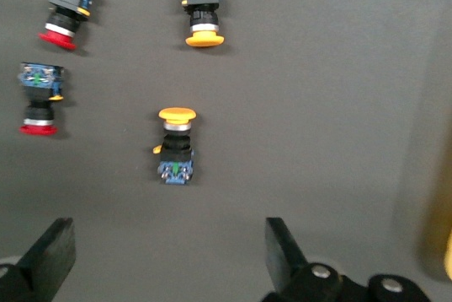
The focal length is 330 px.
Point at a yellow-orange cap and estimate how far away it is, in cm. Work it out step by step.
Location: (174, 115)
Endpoints: (159, 115), (195, 115)
Size in pixels = 195 - 159 = 36 px
Actual size ≈ 3.8 cm
Depth = focal length * actual size / size in pixels = 330 * 3.8 / 36 = 34.8 cm
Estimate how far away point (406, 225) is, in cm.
36.8
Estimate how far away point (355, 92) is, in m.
0.350
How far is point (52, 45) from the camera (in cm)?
36.0
